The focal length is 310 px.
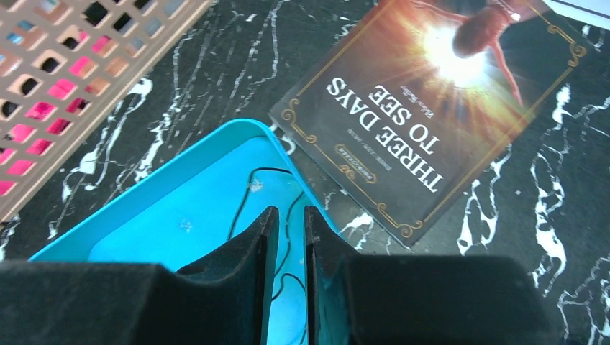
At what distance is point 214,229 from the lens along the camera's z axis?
0.24m

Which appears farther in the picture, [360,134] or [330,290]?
[360,134]

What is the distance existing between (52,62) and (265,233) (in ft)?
0.67

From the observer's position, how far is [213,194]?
0.801ft

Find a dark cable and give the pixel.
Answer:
(239, 208)

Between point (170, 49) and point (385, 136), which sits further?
point (170, 49)

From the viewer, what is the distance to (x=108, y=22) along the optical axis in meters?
0.20

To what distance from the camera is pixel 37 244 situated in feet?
0.82

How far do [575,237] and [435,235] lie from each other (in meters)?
0.10

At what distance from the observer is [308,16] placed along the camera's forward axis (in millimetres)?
257

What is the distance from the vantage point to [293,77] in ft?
0.83

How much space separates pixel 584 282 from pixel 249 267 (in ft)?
0.89

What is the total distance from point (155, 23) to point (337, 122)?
15.7 cm

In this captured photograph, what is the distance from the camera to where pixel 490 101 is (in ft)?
0.77

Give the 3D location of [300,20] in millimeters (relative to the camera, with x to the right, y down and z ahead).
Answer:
(-4, -129, 257)

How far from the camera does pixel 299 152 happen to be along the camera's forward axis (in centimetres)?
24.5

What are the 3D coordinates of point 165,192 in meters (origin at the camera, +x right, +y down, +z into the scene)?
(-0.107, 0.013, 0.238)

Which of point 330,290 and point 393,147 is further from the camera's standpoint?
point 393,147
